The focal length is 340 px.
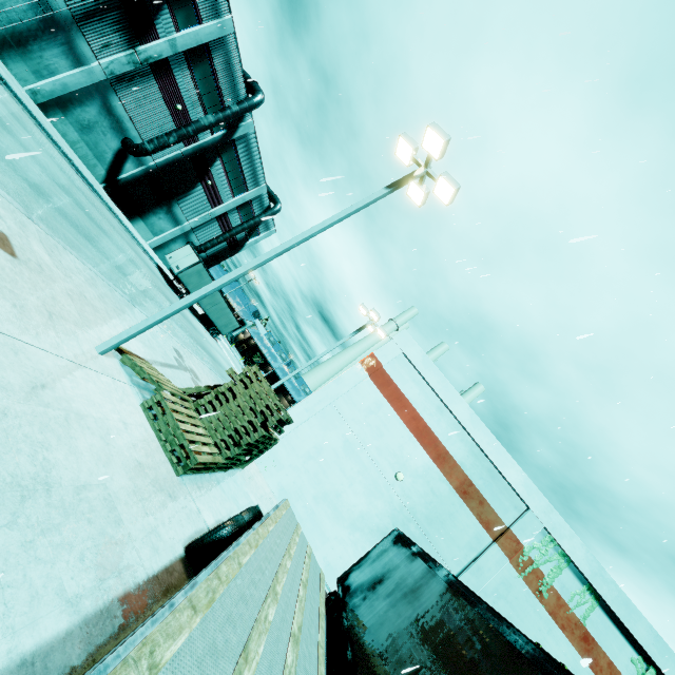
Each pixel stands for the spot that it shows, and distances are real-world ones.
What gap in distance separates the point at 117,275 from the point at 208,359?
12.7 m

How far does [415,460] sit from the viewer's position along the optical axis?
1762 centimetres

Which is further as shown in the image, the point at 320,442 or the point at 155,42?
the point at 155,42

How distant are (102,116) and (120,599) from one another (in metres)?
32.5

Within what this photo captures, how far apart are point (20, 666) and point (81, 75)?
3180 cm

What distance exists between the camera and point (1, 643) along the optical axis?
262cm

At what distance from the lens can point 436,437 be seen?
1808 centimetres

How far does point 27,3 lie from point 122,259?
15129mm

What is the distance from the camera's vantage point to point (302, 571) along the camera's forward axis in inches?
256

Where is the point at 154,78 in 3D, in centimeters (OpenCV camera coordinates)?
(-1370, -1938, 2527)

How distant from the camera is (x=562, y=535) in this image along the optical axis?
1642 centimetres

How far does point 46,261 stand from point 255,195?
35753mm

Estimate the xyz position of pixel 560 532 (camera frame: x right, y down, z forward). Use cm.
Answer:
(1088, 950, 1647)

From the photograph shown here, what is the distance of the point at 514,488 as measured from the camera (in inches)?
674

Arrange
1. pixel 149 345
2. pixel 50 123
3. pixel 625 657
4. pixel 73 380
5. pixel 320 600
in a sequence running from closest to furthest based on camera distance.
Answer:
1. pixel 73 380
2. pixel 320 600
3. pixel 149 345
4. pixel 625 657
5. pixel 50 123

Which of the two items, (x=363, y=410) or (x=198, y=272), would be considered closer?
(x=363, y=410)

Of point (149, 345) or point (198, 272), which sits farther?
point (198, 272)

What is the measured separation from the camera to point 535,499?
16938mm

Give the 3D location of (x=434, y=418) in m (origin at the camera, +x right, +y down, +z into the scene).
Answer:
(5.27, 4.40, 18.42)

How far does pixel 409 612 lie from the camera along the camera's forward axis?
724 cm

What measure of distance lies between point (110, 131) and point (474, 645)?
3559cm

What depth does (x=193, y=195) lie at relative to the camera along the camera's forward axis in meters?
35.4

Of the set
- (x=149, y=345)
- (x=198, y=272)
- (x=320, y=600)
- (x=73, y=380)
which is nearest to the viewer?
(x=73, y=380)
